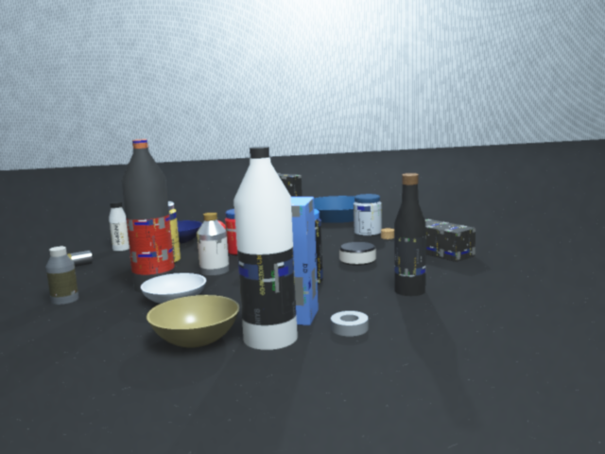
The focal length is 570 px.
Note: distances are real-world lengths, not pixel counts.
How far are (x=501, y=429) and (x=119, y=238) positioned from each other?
3.743 feet

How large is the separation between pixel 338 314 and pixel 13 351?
0.54 metres

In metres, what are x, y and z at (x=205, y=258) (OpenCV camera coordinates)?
(-0.216, 0.071, 1.276)

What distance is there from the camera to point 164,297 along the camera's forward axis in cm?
107.2

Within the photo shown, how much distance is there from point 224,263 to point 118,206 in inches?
15.99

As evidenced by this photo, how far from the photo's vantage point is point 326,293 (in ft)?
3.72

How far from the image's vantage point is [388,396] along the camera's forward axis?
0.74 meters

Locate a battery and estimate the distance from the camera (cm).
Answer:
(81, 258), 139.0 cm

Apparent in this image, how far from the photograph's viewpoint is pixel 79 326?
101.9 cm

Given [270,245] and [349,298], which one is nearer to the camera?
[270,245]

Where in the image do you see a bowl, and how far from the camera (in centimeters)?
(173,286), 118.0 centimeters

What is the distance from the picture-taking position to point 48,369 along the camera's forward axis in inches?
33.83

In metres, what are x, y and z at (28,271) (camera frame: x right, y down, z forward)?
(-0.657, 0.108, 1.370)

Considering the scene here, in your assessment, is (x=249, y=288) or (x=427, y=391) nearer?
(x=427, y=391)

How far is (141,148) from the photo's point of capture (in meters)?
1.14

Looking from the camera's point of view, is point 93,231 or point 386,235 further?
point 93,231

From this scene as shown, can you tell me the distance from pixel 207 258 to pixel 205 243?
35 millimetres

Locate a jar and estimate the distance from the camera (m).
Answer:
[367, 215], 1.547 m

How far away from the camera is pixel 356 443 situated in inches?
25.42

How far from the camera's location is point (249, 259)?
867 mm

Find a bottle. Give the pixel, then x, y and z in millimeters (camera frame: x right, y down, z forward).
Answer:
(146, 217), at (-312, -20, 1147)
